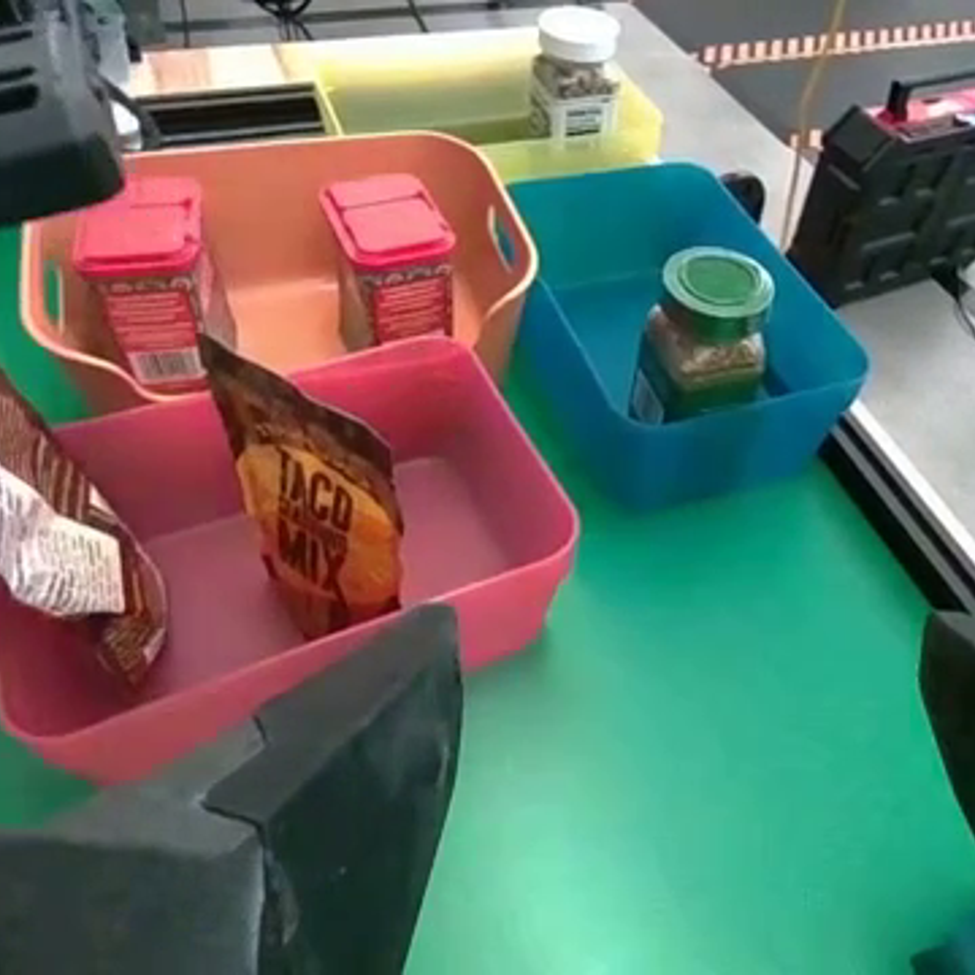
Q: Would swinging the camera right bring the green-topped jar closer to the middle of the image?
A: yes
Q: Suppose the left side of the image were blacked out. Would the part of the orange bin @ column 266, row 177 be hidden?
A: yes
